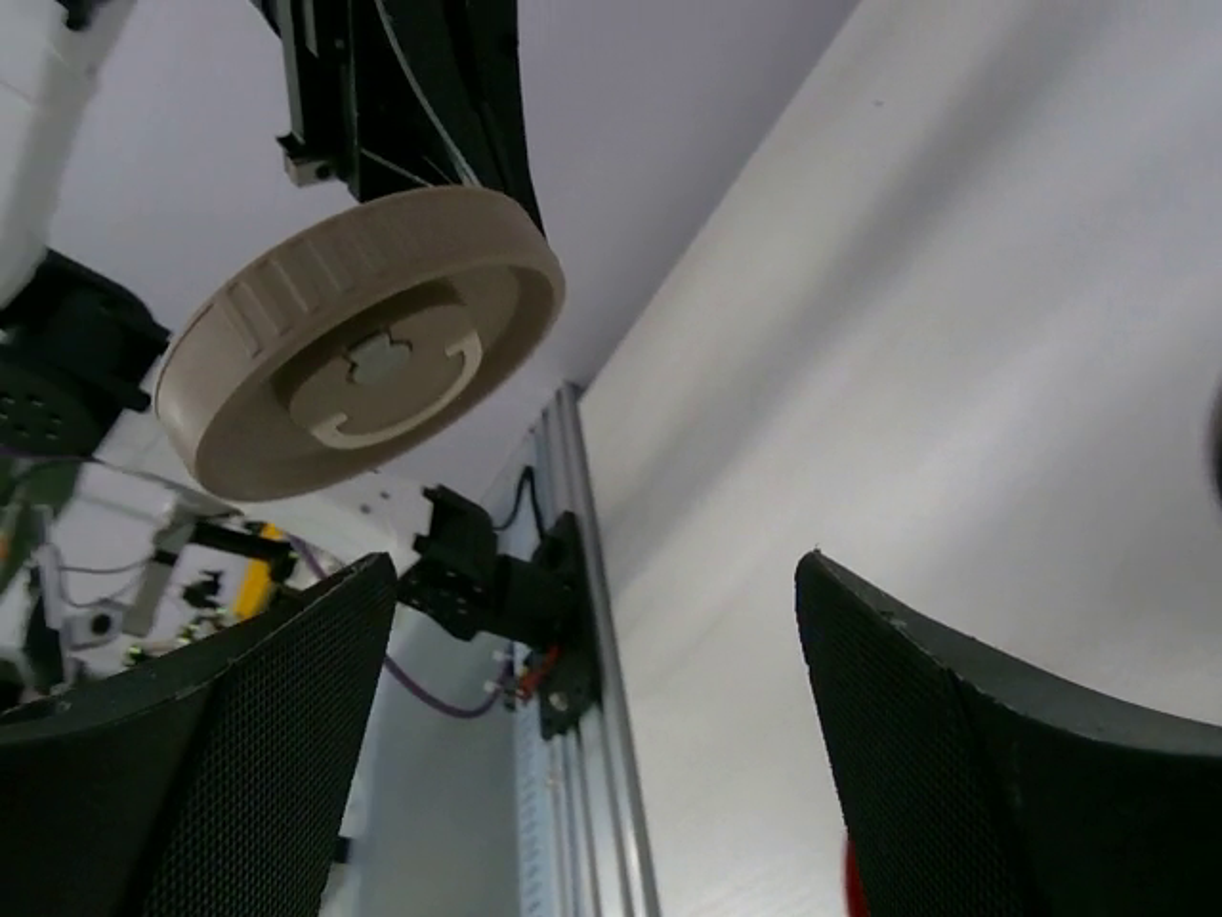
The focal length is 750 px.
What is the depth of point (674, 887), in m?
0.381
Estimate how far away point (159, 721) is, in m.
0.071
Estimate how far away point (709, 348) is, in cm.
56.6
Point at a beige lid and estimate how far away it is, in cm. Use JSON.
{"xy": [371, 329], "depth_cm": 18.6}
